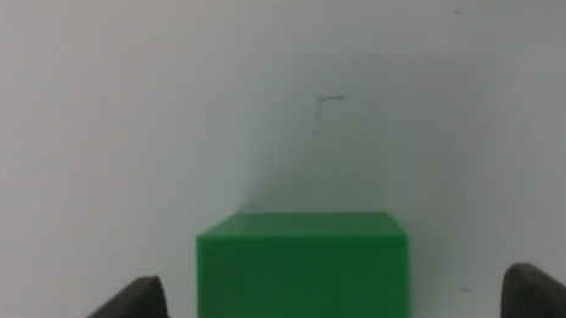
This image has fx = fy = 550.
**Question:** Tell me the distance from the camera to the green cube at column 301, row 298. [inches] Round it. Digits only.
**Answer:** 5

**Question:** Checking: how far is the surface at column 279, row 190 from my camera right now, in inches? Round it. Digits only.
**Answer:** 7

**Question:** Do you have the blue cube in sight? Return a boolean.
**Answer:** false

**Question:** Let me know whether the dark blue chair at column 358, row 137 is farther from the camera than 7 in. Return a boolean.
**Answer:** not in frame

